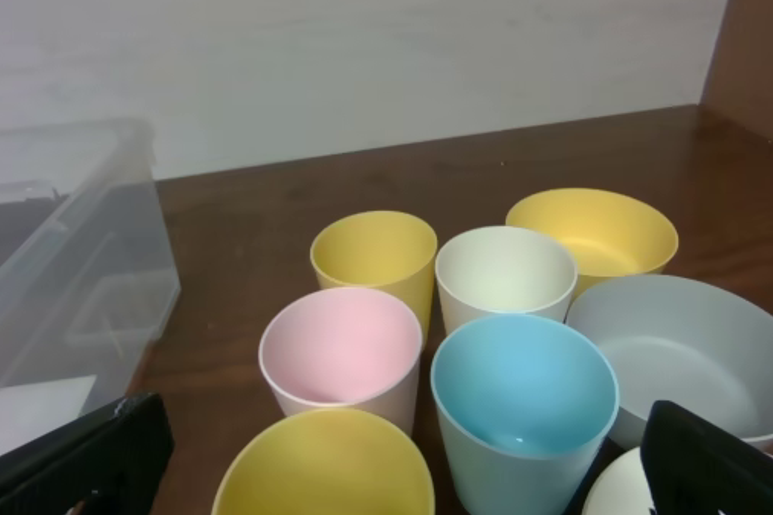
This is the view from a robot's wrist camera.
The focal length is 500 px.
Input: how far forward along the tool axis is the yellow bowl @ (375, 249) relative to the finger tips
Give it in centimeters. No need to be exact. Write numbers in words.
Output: twenty-three centimetres
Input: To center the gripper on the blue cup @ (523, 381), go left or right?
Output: right
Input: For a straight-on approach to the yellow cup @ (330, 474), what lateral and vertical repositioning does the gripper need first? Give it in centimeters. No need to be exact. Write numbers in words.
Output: three centimetres left, ten centimetres down
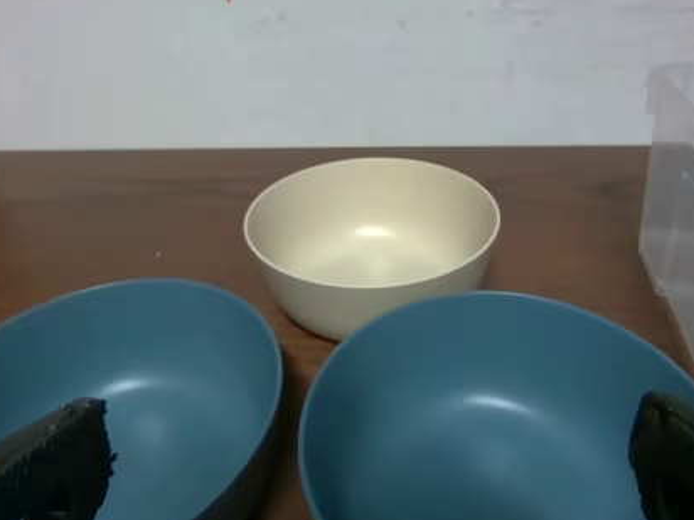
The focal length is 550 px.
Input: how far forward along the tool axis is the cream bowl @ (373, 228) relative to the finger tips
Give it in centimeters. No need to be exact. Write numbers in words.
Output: thirty-four centimetres
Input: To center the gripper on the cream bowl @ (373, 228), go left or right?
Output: right
